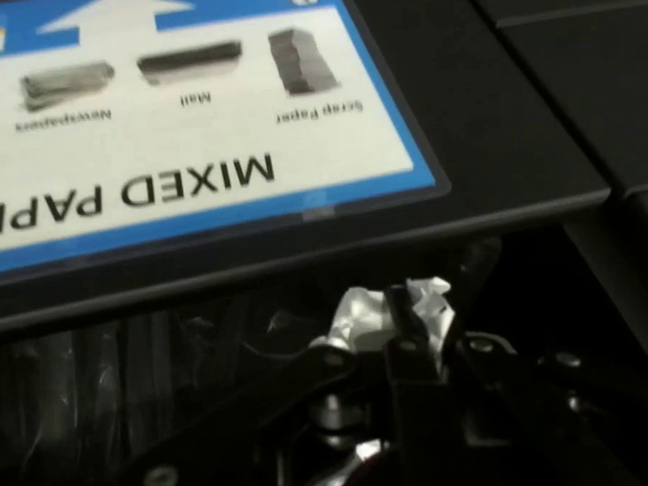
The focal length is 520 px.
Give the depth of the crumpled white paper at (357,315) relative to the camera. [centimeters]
15 cm
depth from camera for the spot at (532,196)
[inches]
10 in
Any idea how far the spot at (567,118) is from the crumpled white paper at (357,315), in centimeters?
19 cm
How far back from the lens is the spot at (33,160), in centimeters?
26 cm
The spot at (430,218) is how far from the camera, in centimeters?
24 cm
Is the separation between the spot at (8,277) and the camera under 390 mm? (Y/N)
Y
